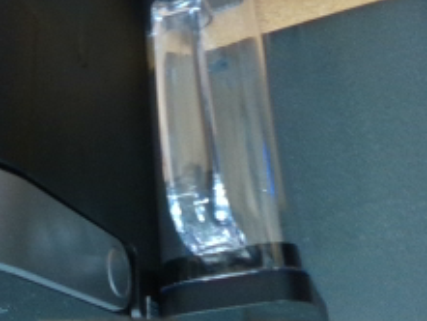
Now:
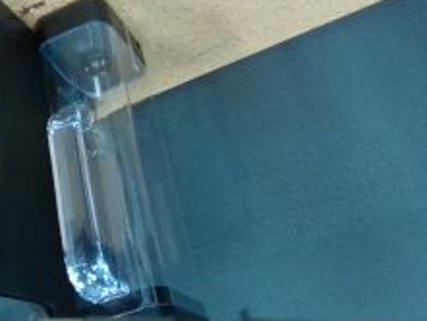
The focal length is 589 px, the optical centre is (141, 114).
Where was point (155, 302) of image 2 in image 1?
[280, 264]
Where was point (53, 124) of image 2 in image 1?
[160, 11]
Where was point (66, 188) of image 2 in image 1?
[173, 89]
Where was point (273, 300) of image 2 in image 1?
[388, 301]
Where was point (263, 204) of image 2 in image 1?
[384, 180]
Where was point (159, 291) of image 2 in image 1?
[286, 249]
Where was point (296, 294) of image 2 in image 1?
[421, 298]
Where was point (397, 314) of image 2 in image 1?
out of view
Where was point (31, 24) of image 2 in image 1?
out of view
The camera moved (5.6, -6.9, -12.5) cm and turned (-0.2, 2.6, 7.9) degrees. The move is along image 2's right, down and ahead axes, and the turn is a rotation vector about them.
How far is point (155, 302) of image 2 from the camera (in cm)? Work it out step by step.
In image 1: (280, 264)
Lens distortion: small
With the camera's turn undone = (280, 264) rotated by (0.2, -2.6, -7.9) degrees = (271, 242)
Disparity in x = 271 - 155 = 116 px
Pixels from centre = 271 - 141 = 130 px
Depth = (focal length * move right - pixels from centre * move ahead) / disparity = (589 * 5.6 - 130 * (-12.5)) / 116 = (3298.4 - (-1625)) / 116 = 4923.4 / 116 = 42.4 cm
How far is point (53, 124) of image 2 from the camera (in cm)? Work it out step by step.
In image 1: (160, 11)
Lens distortion: small
With the camera's turn undone = (160, 11) rotated by (0.2, -2.6, -7.9) degrees = (119, 9)
Disparity in y = 9 - 124 = -115 px
Pixels from centre = 9 - 114 = -105 px
Depth = (focal length * move down - pixels from centre * move ahead) / disparity = (589 * (-6.9) - (-105) * (-12.5)) / (-115) = (-4064.1 - 1312.5) / (-115) = -5376.6 / (-115) = 46.8 cm
